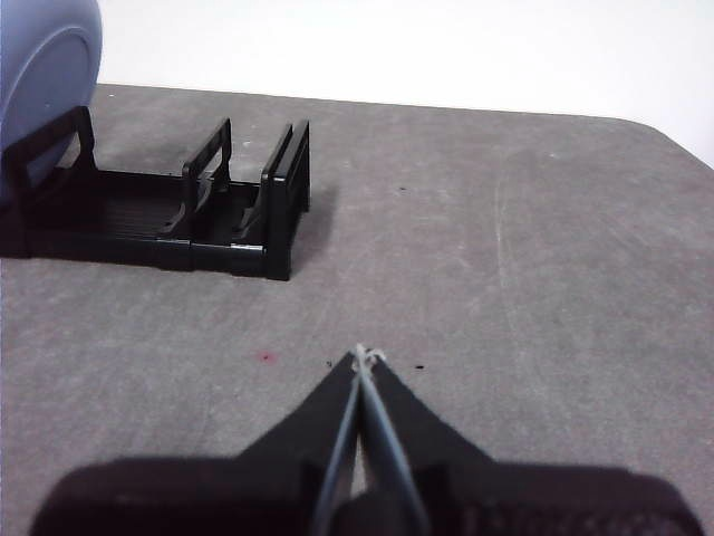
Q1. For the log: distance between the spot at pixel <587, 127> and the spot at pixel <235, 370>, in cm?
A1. 61 cm.

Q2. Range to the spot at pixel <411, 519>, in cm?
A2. 7 cm.

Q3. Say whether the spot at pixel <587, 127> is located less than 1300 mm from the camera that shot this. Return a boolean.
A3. True

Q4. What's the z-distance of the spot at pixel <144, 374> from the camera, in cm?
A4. 27 cm.

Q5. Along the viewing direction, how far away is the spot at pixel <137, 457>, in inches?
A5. 9 in.

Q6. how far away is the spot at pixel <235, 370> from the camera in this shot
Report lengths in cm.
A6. 28 cm.

